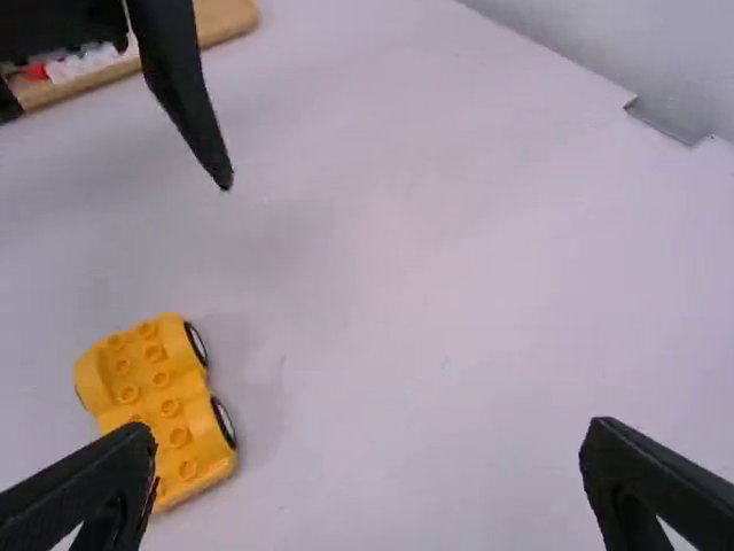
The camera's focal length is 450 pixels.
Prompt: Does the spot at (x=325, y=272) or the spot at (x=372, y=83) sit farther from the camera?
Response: The farther one is the spot at (x=372, y=83).

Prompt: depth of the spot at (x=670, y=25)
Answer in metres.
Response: Roughly 0.36 metres.

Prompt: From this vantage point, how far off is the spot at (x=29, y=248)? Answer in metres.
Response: Close to 0.30 metres.

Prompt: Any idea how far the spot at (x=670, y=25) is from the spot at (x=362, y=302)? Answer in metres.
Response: Approximately 0.34 metres.

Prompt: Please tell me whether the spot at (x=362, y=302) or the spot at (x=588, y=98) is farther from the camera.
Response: The farther one is the spot at (x=588, y=98).

